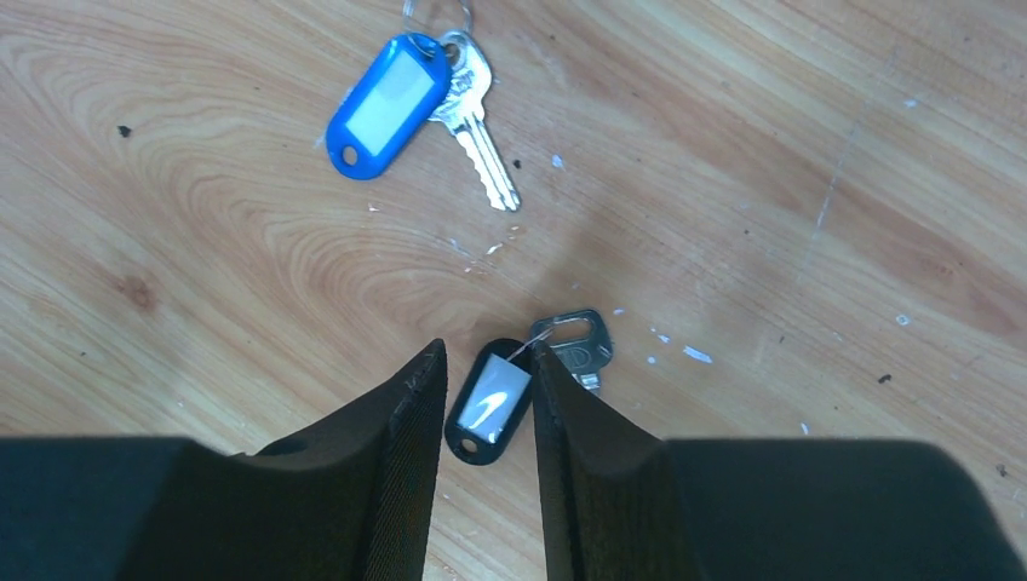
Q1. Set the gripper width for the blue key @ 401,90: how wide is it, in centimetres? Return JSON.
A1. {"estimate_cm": 2.2}

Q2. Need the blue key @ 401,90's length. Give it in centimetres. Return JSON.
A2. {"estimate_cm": 4.9}

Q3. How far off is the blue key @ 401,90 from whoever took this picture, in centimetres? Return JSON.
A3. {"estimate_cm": 15.0}

